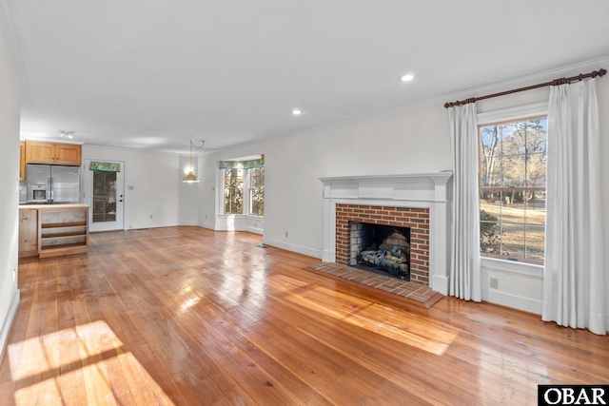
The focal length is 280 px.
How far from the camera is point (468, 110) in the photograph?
3.38 m

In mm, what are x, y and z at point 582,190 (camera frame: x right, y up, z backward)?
(2640, 117, -2670)

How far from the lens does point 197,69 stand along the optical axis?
116 inches

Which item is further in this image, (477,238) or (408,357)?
(477,238)

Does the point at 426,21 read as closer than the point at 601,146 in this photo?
Yes

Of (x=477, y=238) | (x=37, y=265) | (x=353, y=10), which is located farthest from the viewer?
(x=37, y=265)

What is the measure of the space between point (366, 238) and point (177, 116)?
3863 millimetres

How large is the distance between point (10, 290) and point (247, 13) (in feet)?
11.1

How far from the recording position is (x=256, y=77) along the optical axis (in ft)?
10.3

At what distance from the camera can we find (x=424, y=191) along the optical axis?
372 centimetres

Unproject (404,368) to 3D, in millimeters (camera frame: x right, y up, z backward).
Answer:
(729, -1203, -2045)

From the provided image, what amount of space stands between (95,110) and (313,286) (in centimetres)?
435

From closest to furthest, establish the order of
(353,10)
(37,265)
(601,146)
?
(353,10)
(601,146)
(37,265)

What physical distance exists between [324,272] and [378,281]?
850mm

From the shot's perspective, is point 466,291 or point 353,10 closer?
point 353,10

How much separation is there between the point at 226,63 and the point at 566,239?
12.3ft

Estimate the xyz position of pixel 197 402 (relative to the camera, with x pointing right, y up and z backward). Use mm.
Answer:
(-638, -1192, -1679)

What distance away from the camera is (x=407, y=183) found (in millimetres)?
3885

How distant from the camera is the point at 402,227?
4305mm

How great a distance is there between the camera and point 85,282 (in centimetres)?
384

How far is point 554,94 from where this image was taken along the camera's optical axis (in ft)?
9.21

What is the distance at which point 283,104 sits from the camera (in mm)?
4059

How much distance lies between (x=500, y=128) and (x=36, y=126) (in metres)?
7.89
